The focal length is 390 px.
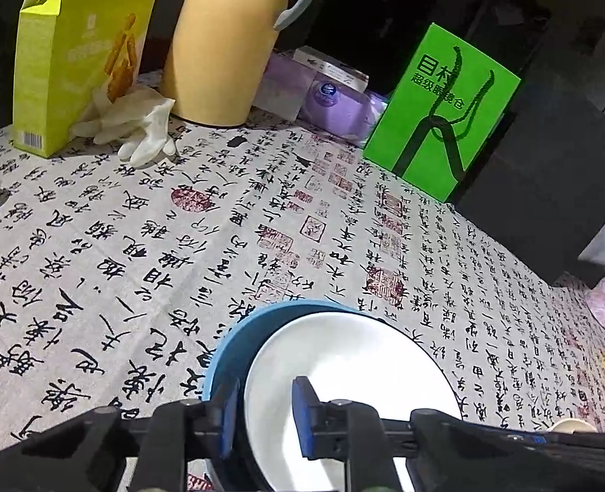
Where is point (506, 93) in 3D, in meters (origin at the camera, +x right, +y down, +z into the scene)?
(0.348, -0.264, 0.563)

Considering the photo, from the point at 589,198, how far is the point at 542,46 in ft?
9.089

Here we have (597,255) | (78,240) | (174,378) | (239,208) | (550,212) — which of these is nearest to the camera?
(174,378)

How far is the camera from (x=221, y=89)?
1.629 ft

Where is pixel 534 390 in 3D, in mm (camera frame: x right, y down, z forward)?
(286, 163, 389)

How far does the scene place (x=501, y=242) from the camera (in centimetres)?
67.5

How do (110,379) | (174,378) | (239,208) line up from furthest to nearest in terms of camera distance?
(239,208) → (174,378) → (110,379)

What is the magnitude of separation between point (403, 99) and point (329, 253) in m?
0.365

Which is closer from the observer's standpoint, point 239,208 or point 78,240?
point 78,240

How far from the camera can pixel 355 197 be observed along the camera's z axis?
537 millimetres

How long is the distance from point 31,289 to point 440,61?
638 millimetres

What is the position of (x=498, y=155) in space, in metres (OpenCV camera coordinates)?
(0.349, -0.167, 0.621)

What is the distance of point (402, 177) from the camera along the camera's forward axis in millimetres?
685

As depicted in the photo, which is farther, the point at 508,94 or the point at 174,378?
the point at 508,94

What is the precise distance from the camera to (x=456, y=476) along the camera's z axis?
6.0 centimetres

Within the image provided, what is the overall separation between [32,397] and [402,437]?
205 millimetres

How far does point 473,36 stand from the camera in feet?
8.566

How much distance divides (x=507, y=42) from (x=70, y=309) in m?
3.404

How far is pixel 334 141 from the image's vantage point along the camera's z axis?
0.681 meters

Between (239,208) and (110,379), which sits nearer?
(110,379)

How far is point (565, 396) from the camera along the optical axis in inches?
16.12

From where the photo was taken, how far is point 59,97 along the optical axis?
0.313 metres

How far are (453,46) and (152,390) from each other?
639 mm
